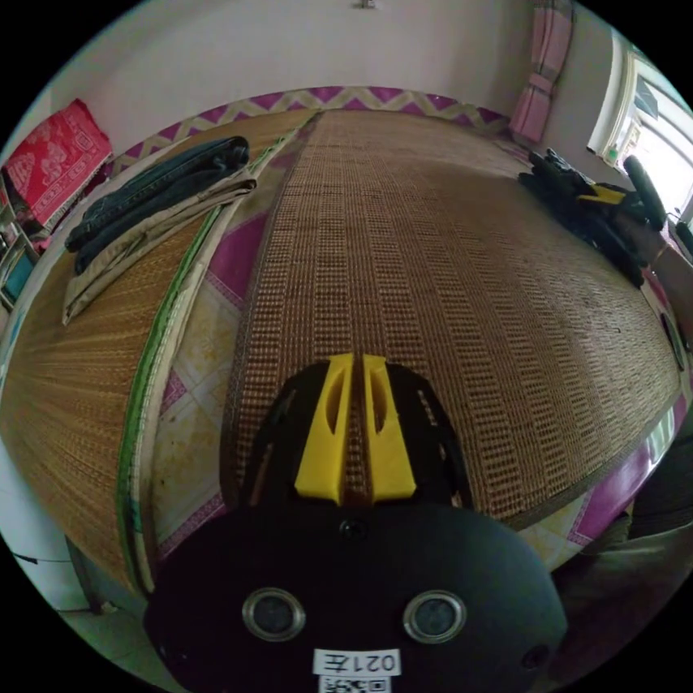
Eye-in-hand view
**Which is at less depth: the surface at (428, 294) or the surface at (476, 435)?**
surface at (476, 435)

**How distant is the surface at (237, 332) from the surface at (266, 157) (metres)?**
0.606

**how far away is the surface at (514, 384) from the camera in this shot
Answer in metres.**
0.204

**Not the pixel distance, the real one: how far is the surface at (269, 363) from the surface at (428, 294) (metres)?**
0.194

